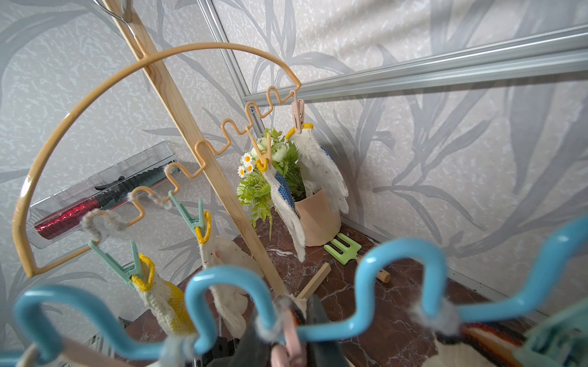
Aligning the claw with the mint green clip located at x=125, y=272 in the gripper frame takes 19.8 cm left and 11.3 cm down.
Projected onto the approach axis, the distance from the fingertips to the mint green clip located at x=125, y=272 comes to 11.6 cm.
